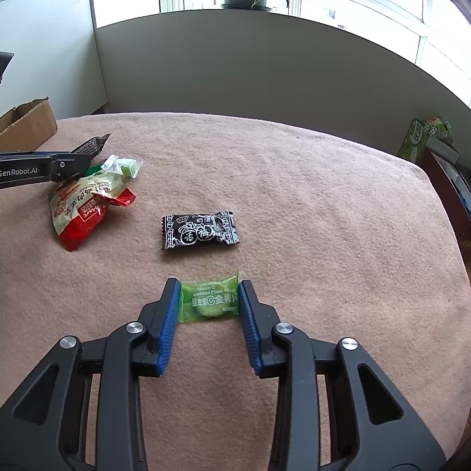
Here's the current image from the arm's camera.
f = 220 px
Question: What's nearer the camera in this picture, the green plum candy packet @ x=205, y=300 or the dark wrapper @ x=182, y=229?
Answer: The green plum candy packet.

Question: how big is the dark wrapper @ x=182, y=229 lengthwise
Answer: About 5.0cm.

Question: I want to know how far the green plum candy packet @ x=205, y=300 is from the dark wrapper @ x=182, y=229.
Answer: About 5.0cm.

